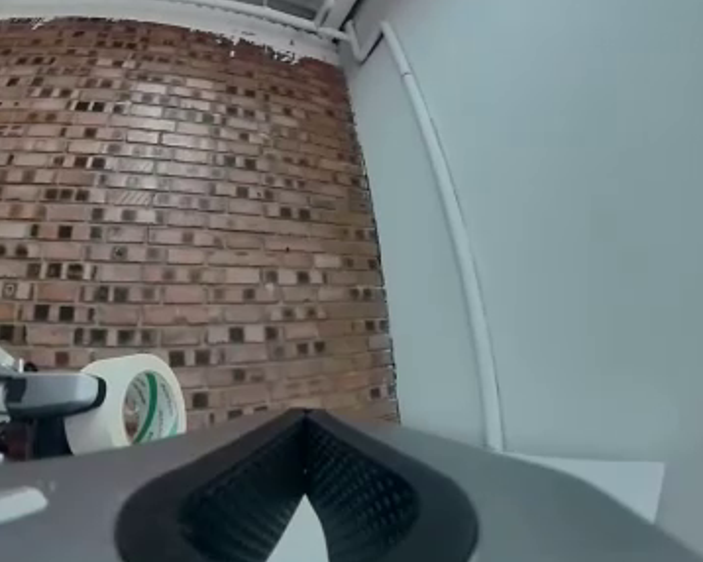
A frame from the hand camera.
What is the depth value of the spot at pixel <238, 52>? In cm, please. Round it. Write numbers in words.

one hundred seven centimetres

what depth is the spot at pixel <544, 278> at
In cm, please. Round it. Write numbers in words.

sixty-four centimetres

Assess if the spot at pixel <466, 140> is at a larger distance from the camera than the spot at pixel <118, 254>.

yes

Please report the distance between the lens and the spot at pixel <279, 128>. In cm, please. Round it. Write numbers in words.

one hundred eight centimetres

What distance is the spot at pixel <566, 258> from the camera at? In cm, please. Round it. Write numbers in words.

sixty centimetres

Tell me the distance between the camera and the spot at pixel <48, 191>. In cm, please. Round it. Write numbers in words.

fifty-nine centimetres

